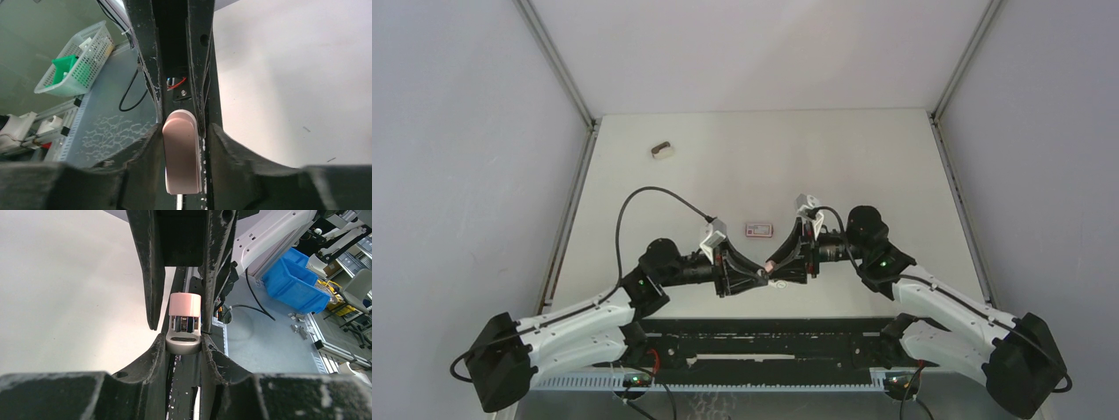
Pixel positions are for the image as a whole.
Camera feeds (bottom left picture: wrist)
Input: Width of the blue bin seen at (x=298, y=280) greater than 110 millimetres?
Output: yes
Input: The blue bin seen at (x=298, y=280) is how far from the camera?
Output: roughly 658 millimetres
